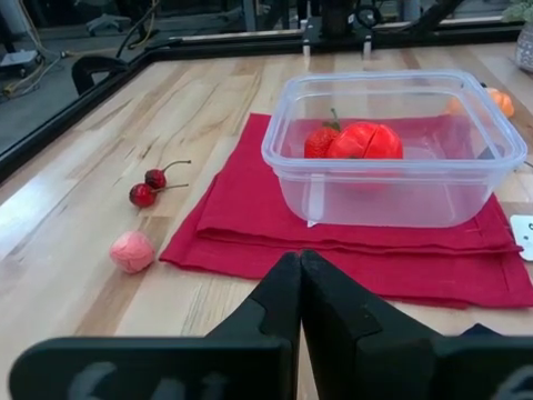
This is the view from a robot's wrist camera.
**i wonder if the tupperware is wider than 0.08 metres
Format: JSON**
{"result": true}

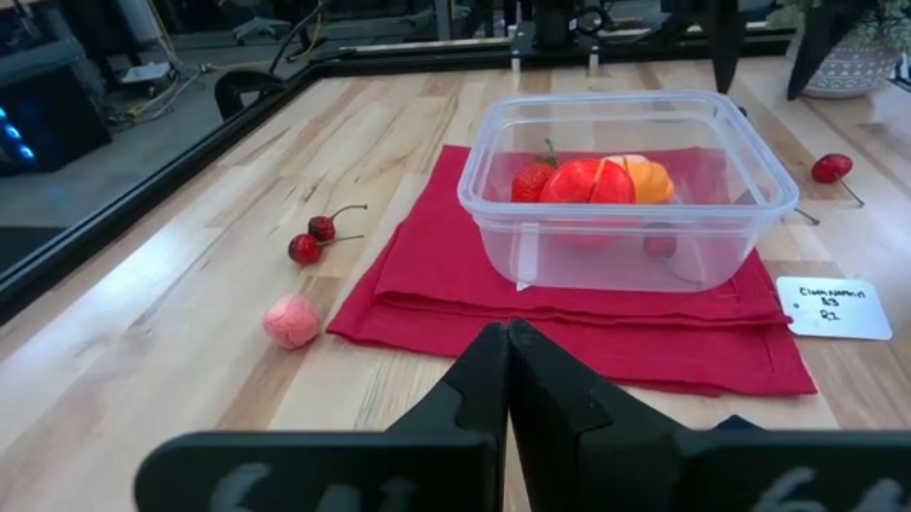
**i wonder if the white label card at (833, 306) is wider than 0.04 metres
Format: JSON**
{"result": true}

